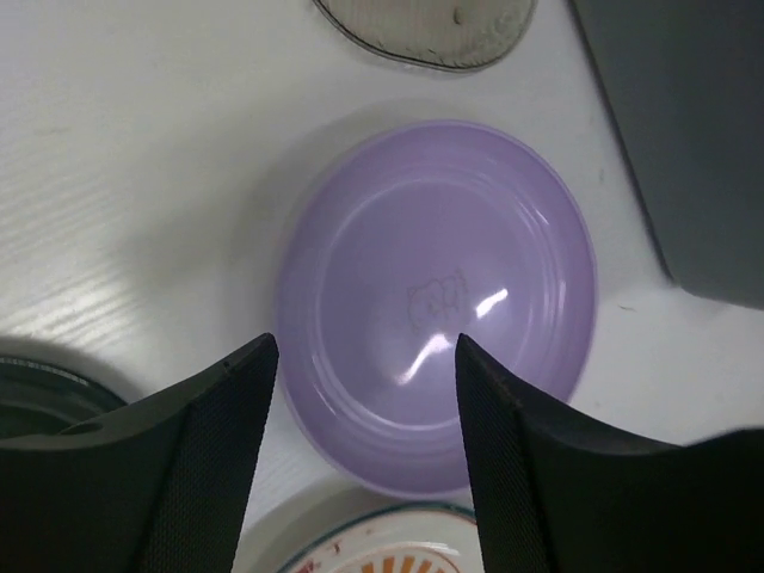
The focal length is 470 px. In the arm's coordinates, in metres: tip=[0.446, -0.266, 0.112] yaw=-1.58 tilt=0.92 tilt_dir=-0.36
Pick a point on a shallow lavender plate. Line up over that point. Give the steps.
Shallow lavender plate: at (442, 300)
Spot straight below the gripper: (293, 317)
Error right in the image ≈ 0.086 m
Error up in the image ≈ 0.008 m
Image right, in the arm's axes = (cos(yaw), sin(yaw)) = (cos(-1.58), sin(-1.58)) = (-0.009, -1.000)
Image up, in the arm's axes = (-sin(yaw), cos(yaw)) = (1.000, -0.009)
Move = error right × image right + error up × image up = 0.086 × (-0.009, -1.000) + 0.008 × (1.000, -0.009) = (0.007, -0.086) m
New position = tip + move = (0.446, -0.266) + (0.007, -0.086) = (0.453, -0.352) m
Distance to move = √(0.007² + (-0.086)²) = 0.086 m
Lined up to begin with (within 0.02 m)? 0.086 ≥ 0.02, so no
